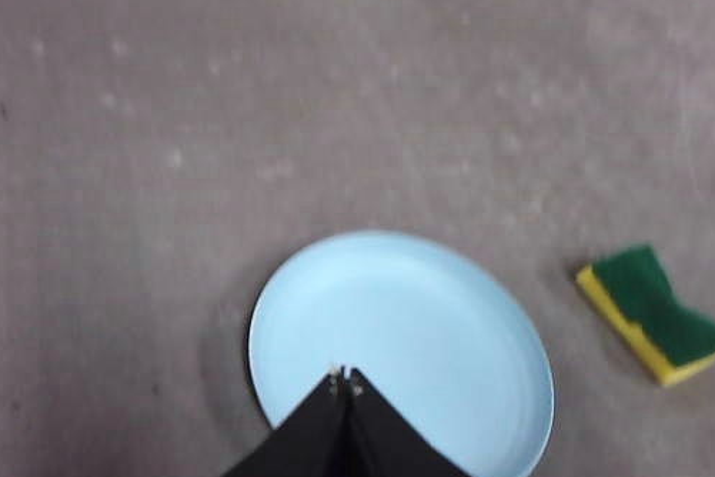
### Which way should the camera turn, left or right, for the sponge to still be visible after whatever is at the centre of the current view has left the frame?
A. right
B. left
A.

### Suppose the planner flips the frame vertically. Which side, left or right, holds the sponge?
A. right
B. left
A.

